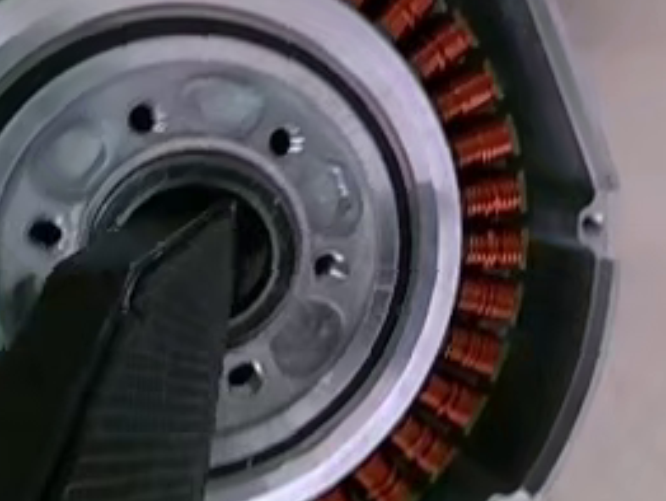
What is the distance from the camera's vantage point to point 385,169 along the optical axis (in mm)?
102

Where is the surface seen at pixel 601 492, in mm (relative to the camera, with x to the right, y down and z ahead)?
(35, 31, 132)

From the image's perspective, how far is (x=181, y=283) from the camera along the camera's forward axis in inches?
3.44

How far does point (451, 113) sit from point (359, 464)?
0.123 feet

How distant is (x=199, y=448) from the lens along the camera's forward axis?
0.316ft

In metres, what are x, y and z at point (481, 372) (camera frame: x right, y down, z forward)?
(0.016, 0.013, 0.108)

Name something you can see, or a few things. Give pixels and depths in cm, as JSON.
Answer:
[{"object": "spoked rotor", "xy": [77, 156], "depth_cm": 9.6}]

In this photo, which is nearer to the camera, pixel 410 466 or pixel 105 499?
pixel 105 499

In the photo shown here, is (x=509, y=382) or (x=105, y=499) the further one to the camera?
(x=509, y=382)

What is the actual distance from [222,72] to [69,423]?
0.140 ft

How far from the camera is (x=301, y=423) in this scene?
0.343 ft

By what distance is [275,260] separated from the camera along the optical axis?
10.2cm

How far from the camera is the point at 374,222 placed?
10.3 centimetres

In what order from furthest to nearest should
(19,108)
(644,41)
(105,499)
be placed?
(644,41)
(19,108)
(105,499)

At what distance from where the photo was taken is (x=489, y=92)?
103mm

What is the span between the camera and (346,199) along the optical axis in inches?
4.04

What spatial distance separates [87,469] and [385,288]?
46 mm

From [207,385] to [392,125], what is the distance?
0.101 feet
